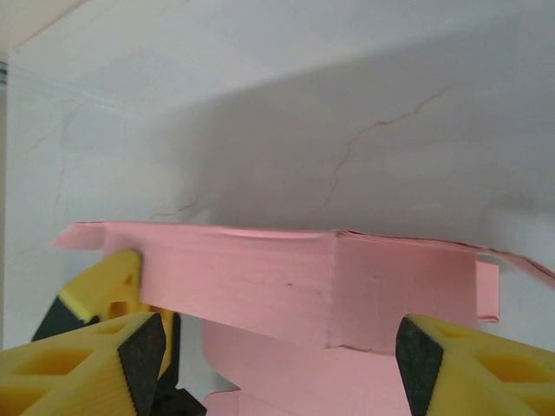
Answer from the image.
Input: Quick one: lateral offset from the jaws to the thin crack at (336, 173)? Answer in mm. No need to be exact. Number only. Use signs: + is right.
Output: 42
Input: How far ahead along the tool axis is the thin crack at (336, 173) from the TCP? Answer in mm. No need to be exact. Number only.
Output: 170
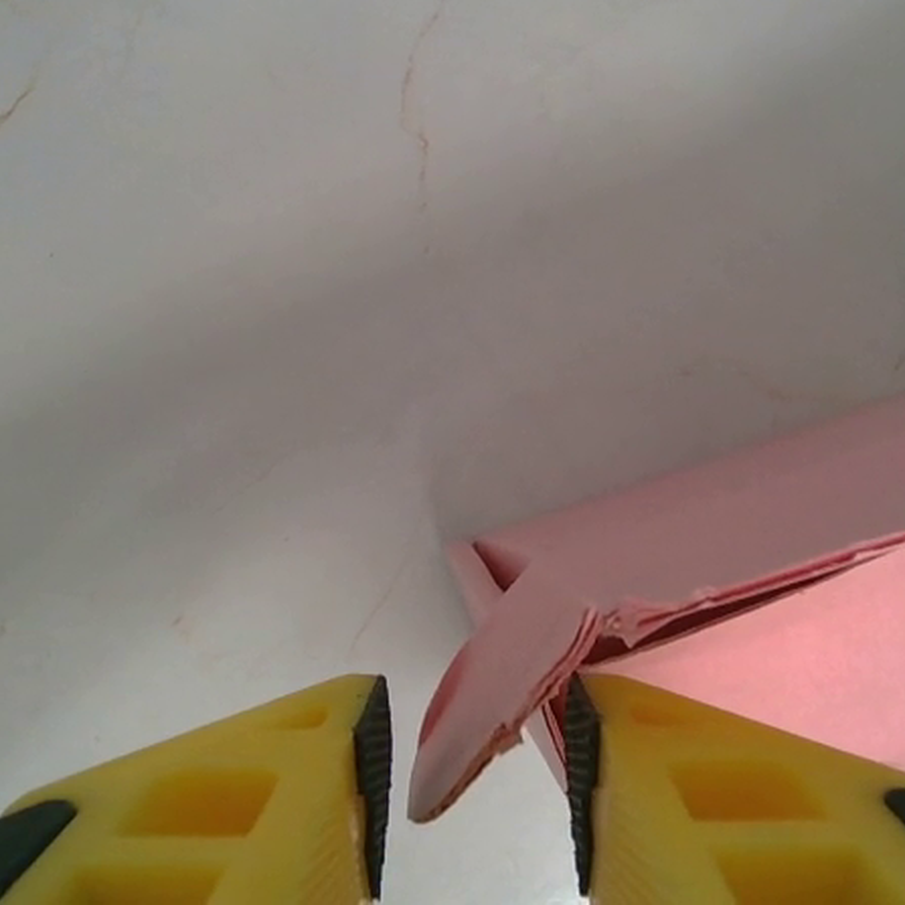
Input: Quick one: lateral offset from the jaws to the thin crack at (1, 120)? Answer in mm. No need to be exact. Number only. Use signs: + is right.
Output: -128
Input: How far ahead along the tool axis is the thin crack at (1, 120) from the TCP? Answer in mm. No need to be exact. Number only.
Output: 156
